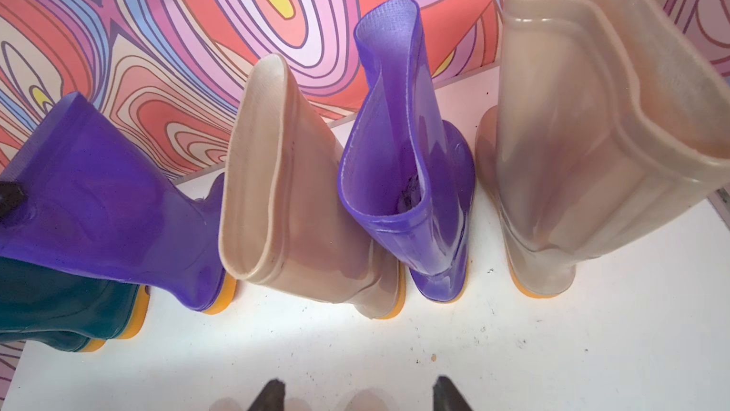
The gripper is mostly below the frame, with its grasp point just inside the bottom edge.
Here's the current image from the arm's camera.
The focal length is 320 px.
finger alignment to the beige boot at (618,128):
117 millimeters to the right and 55 millimeters up
